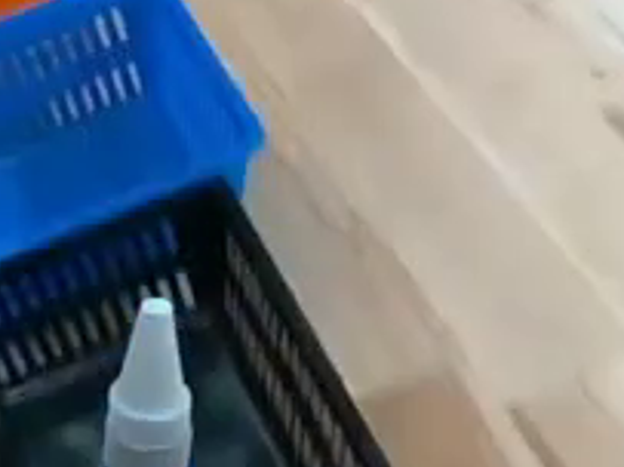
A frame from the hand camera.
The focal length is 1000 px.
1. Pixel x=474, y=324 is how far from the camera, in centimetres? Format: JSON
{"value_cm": 34}
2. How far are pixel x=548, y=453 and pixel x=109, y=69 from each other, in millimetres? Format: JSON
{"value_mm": 218}
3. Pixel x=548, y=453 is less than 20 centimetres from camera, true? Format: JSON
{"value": false}
